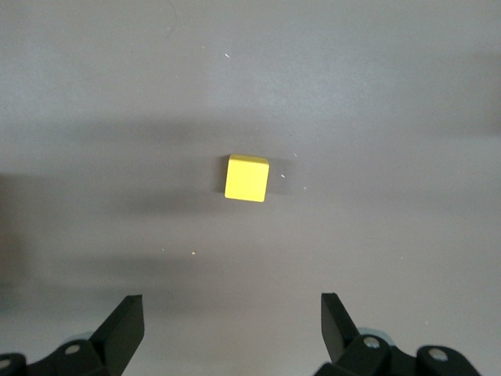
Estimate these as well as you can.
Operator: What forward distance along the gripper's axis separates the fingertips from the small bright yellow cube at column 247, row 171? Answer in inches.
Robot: 8.3 inches forward.
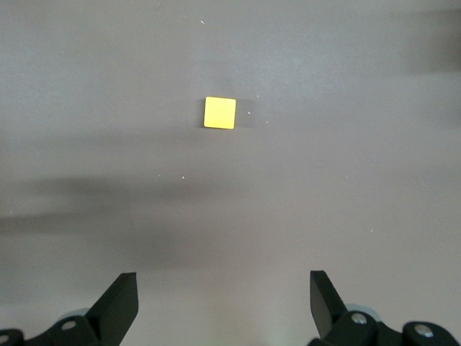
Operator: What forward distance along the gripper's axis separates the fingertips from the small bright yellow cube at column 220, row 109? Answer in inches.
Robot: 13.2 inches forward.
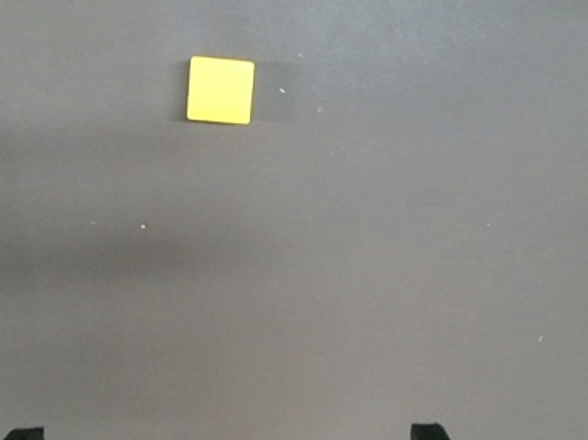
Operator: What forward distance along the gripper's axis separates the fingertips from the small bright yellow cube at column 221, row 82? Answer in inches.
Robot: 13.2 inches forward.
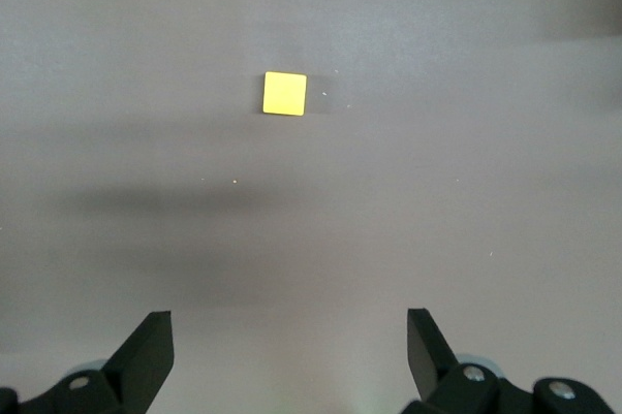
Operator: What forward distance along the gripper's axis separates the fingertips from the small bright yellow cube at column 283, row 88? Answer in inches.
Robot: 13.2 inches forward.
